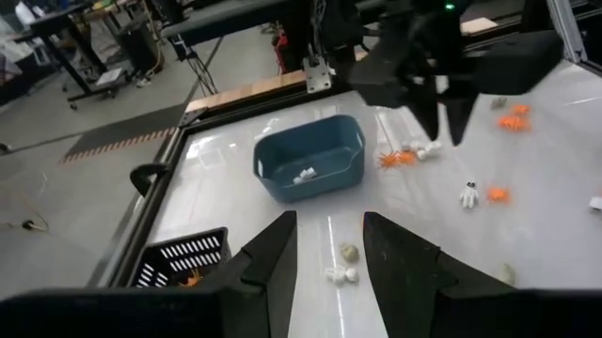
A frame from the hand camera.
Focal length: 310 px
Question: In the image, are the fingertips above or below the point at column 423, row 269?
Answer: above

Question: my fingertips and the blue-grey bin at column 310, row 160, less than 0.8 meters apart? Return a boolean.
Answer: true

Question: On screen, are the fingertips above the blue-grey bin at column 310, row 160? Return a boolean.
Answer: false

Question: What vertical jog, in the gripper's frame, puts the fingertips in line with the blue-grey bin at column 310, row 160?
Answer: 0.092 meters down

